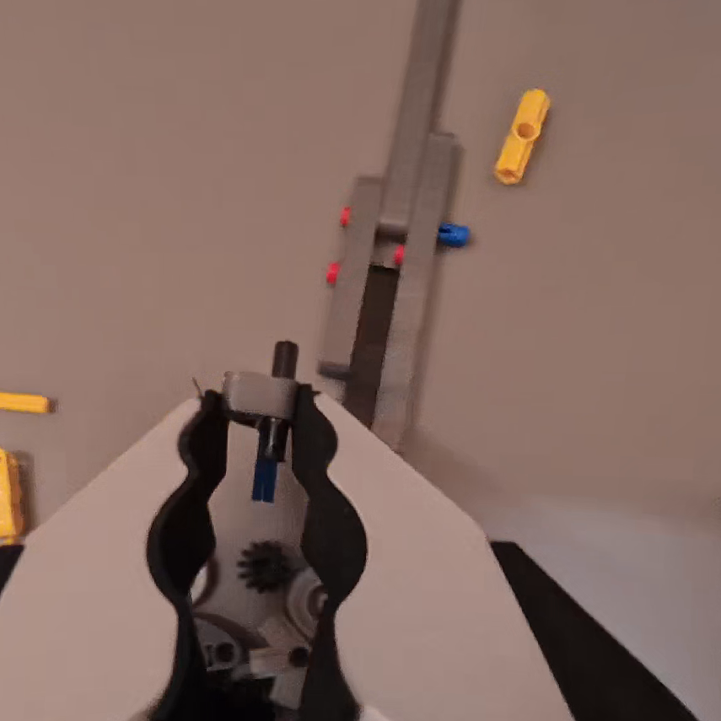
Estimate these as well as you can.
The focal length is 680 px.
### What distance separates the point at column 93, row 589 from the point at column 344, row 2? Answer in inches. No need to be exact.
The point at column 93, row 589 and the point at column 344, row 2 sit about 7 inches from each other.

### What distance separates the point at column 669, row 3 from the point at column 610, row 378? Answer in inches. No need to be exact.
The point at column 669, row 3 and the point at column 610, row 378 sit about 4 inches from each other.

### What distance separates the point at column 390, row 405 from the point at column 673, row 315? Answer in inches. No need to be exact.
The point at column 390, row 405 and the point at column 673, row 315 sit about 3 inches from each other.

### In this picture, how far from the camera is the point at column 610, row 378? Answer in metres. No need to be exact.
The point at column 610, row 378 sits 0.19 metres from the camera.

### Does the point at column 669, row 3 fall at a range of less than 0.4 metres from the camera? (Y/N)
Y

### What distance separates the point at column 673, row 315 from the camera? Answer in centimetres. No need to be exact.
In camera coordinates, the point at column 673, row 315 has a depth of 20 centimetres.

